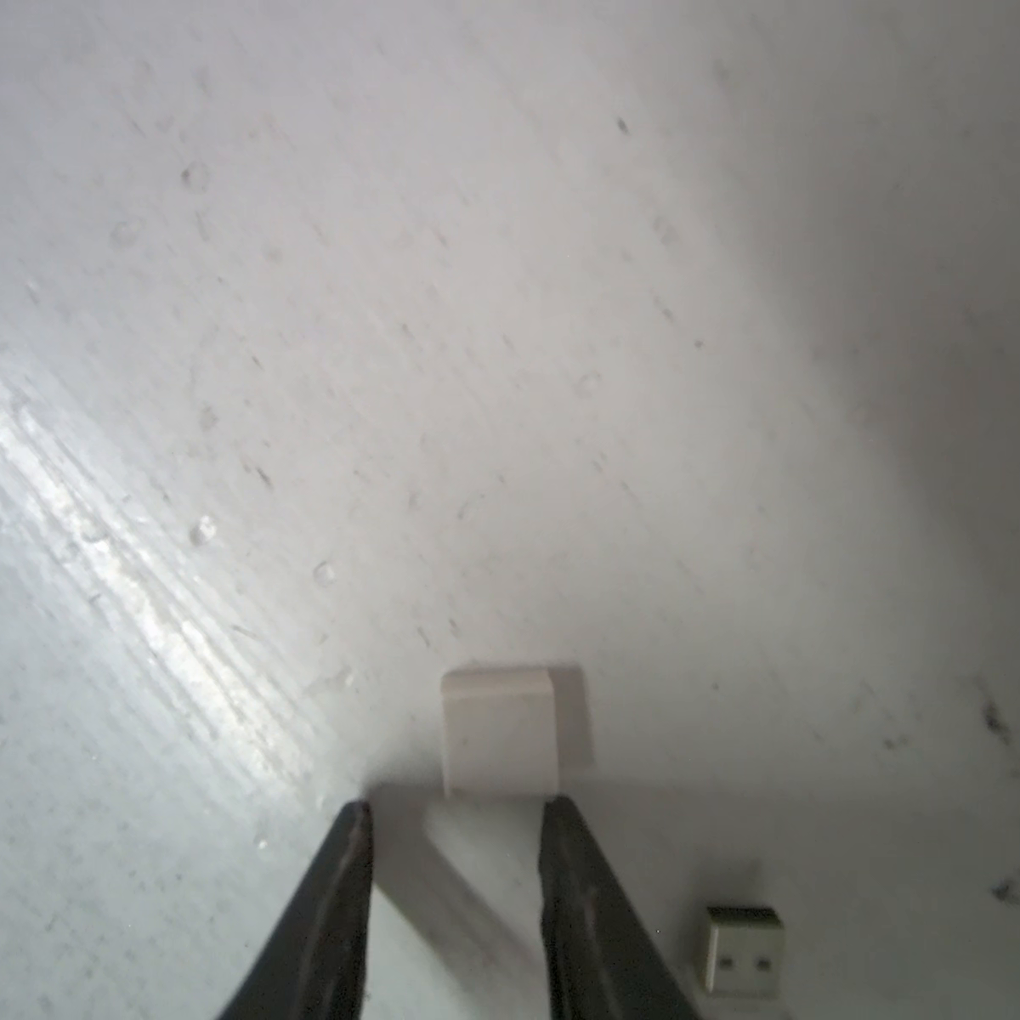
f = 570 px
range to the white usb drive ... 94 mm.
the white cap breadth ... 18 mm.
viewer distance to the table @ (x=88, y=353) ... 85 mm.
